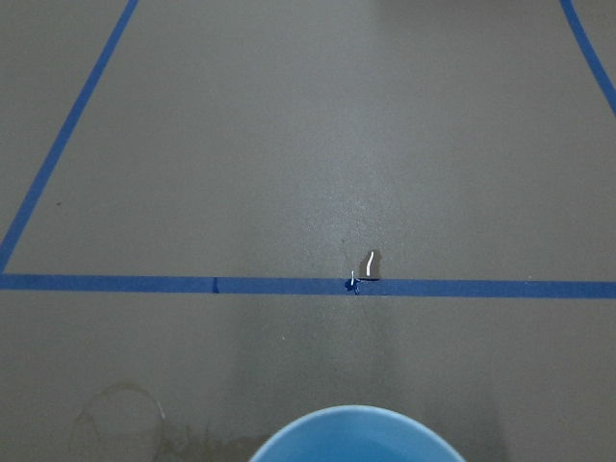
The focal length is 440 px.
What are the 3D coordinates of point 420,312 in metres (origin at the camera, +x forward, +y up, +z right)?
(0.233, -0.044, 0.059)

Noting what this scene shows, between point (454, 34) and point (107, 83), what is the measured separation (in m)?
0.285

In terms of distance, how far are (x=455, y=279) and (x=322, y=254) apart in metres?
0.074

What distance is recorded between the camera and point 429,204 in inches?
10.69

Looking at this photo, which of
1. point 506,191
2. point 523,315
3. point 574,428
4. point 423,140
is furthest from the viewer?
point 423,140

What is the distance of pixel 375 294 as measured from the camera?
0.240 meters

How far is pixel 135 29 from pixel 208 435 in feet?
1.150

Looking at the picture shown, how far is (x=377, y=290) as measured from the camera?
241mm

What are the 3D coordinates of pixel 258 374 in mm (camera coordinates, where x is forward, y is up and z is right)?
(219, -72, -24)

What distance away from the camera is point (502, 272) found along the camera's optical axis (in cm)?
24.3

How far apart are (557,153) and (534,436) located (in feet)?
0.589

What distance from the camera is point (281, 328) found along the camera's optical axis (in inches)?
9.13

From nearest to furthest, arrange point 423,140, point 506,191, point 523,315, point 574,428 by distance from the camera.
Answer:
1. point 574,428
2. point 523,315
3. point 506,191
4. point 423,140

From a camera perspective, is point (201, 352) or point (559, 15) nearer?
point (201, 352)

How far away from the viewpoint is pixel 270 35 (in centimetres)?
37.9

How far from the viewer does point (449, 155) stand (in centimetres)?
29.3

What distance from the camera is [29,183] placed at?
0.298 m

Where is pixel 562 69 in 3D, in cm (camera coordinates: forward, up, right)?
(33.5, 12.1, 19.3)

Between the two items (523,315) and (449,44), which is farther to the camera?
(449,44)

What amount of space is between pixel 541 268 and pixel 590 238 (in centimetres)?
3.8

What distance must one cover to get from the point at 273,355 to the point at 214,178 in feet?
0.416

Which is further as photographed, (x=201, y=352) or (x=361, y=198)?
(x=361, y=198)

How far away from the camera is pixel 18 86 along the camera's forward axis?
1.177ft
